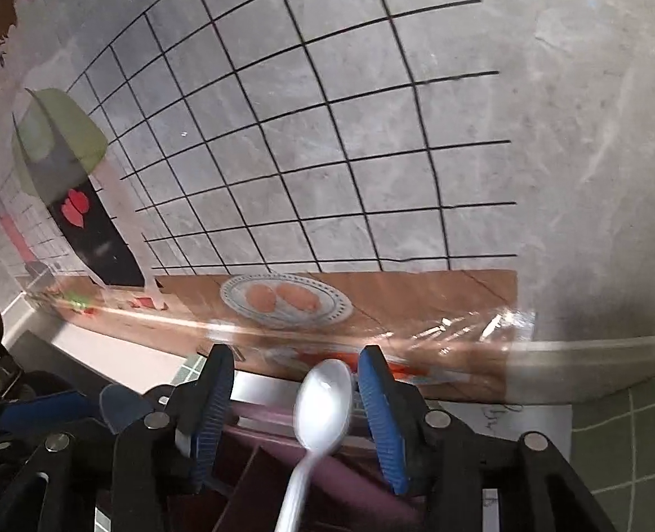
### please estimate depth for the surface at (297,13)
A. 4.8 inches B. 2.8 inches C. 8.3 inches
A.

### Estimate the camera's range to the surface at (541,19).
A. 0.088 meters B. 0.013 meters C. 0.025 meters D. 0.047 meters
A.

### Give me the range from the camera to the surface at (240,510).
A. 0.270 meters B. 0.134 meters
B.

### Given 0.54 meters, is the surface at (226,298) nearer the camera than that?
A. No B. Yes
B.

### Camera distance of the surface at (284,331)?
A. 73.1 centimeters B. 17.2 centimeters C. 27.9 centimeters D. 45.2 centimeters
C.

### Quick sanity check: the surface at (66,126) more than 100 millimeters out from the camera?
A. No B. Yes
B.

